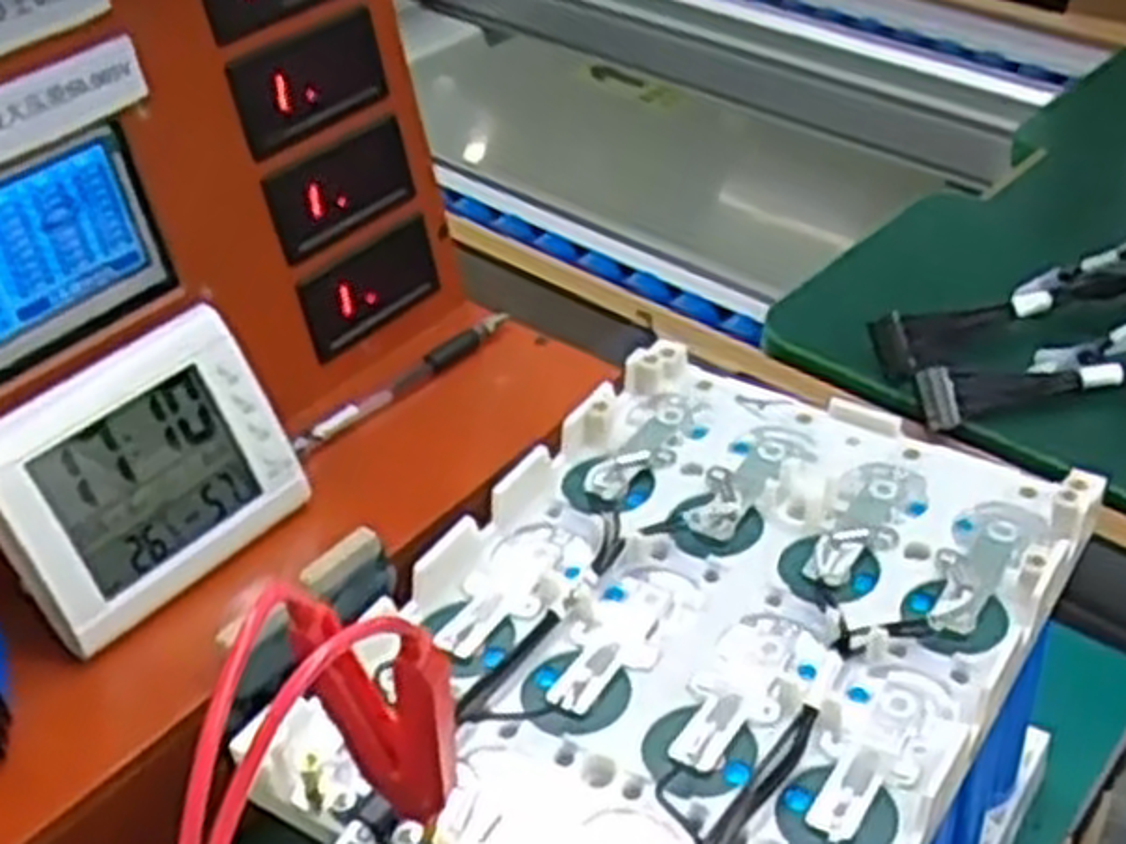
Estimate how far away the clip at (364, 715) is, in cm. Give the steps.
Edges: (335, 633), (443, 809)
Actual size across the line of sight ≈ 4.8 cm
Size in the image = √((443 − 335)² + (809 − 633)²) = 206 px
Focal length ≈ 1390 px
Distance from the camera = focal length × actual size / size in the image = 1390 × 4.8 / 206 = 32.4 cm
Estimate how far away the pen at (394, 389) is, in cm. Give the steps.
Edges: (296, 452), (508, 316)
Actual size across the line of sight ≈ 11.5 cm
Size in the image = √((508 − 296)² + (452 − 316)²) = 252 px
Distance from the camera = focal length × actual size / size in the image = 1390 × 11.5 / 252 = 63.4 cm
